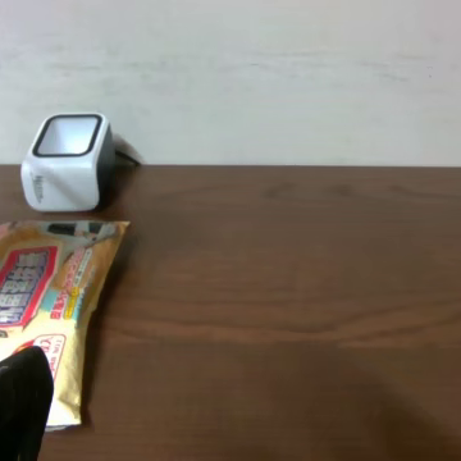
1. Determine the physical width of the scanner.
The width of the scanner is 11 cm.
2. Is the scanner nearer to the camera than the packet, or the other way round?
Checking the packet against the scanner, the one with less depth is the packet.
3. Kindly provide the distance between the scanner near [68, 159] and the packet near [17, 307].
Taking depth into account, the scanner and the packet are 22 cm apart.
